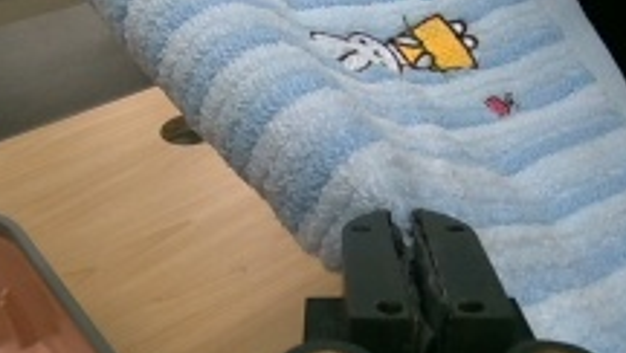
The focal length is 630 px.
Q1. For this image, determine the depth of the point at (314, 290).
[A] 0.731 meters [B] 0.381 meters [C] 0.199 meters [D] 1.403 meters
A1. [B]

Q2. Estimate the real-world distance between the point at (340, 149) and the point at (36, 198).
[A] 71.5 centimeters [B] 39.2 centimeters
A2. [B]

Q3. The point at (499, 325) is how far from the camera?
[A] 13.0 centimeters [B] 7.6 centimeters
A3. [B]

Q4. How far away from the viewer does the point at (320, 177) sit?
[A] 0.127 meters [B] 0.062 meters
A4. [A]

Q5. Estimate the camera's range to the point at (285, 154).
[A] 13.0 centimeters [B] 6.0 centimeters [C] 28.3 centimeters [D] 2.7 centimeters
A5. [A]

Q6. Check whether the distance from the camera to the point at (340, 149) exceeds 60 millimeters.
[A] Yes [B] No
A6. [A]

